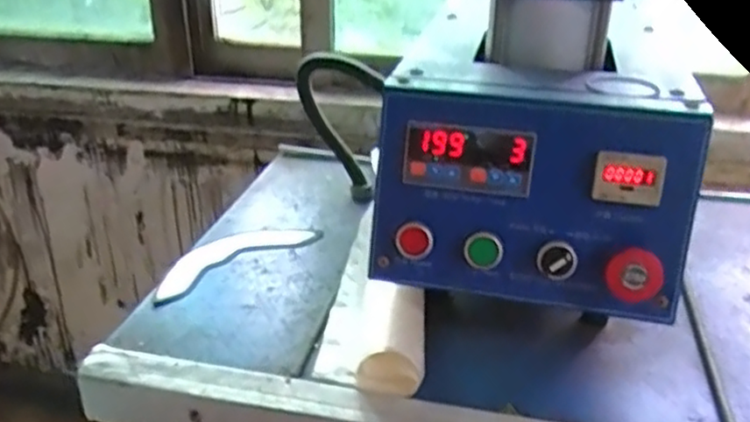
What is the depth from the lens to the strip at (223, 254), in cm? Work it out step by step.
Opposite edges: (152, 301), (319, 231)
Real span across the line of sight ≈ 19.7 cm
Span in pixels = √((319 − 152)² + (301 − 231)²) = 181 px
Focal length ≈ 690 px
Distance = focal length × real span / span in pixels = 690 × 19.7 / 181 = 75.1 cm
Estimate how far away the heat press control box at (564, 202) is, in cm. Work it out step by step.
Opposite edges: (374, 189), (700, 189)
Real span across the line of sight ≈ 25.8 cm
Span in pixels = 700 − 374 = 326 px
Distance = focal length × real span / span in pixels = 690 × 25.8 / 326 = 54.6 cm
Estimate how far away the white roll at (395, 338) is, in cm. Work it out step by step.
Opposite edges: (396, 284), (388, 394)
Real span across the line of sight ≈ 9.4 cm
Span in pixels = √((396 − 388)² + (394 − 284)²) = 110 px
Distance = focal length × real span / span in pixels = 690 × 9.4 / 110 = 59.0 cm
